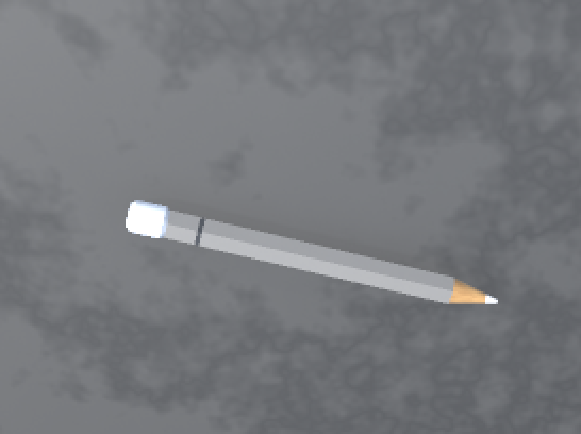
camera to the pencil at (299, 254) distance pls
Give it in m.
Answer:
I'd say 0.221m.
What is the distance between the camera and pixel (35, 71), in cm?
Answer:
Depth: 21.2cm.
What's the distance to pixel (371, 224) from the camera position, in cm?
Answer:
Approximately 22.4cm.
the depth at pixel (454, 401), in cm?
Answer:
Estimated at 24.8cm.
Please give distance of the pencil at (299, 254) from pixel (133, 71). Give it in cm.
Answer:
5.4cm or so.
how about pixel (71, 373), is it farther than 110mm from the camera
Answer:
Yes.
